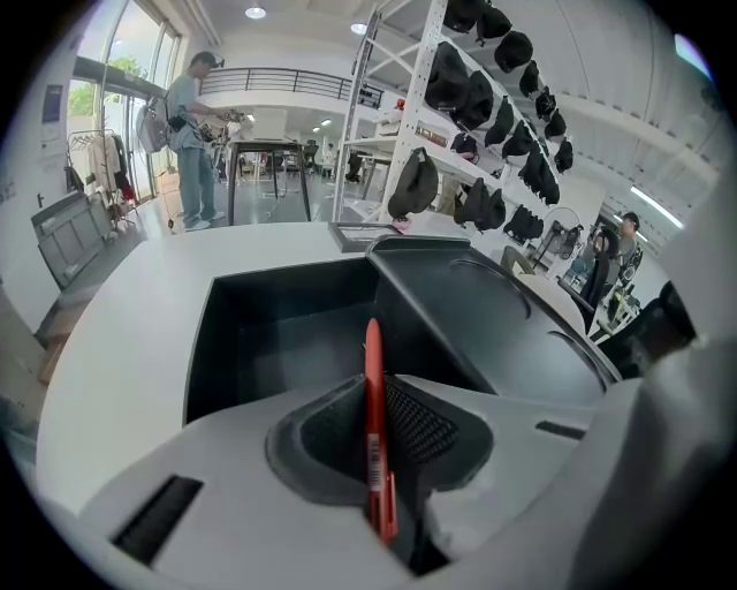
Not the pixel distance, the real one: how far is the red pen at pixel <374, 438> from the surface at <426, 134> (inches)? 30.3 inches
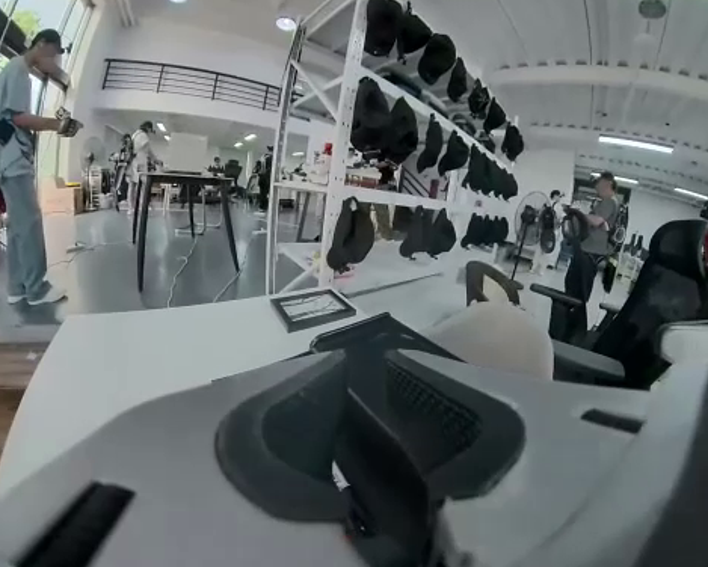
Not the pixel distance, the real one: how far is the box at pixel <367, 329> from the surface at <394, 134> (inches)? 27.2 inches
